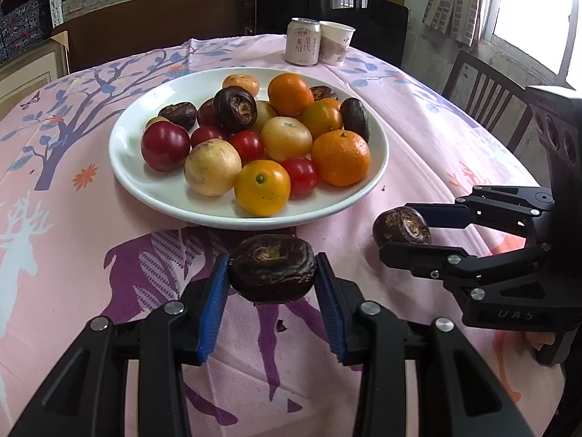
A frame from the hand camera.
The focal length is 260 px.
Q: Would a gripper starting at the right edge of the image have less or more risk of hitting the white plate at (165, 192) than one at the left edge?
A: less
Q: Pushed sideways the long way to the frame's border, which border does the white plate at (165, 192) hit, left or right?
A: right
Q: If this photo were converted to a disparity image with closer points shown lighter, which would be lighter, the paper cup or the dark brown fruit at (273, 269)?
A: the dark brown fruit
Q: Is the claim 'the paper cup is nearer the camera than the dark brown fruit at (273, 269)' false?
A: yes
